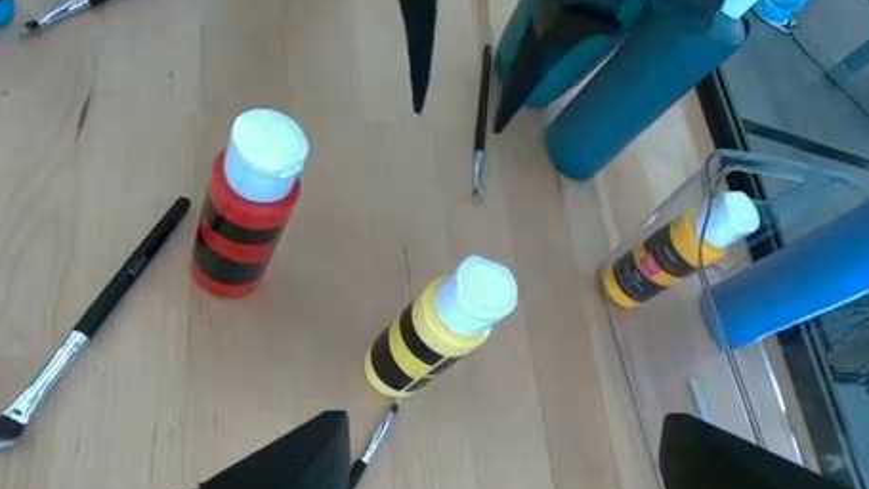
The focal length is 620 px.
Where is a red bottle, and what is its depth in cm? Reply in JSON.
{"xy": [249, 207], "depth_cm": 23.3}
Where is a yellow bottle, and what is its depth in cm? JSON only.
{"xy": [442, 327], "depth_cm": 25.2}
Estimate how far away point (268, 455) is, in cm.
8.5
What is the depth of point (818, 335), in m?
0.480
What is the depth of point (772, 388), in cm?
45.9
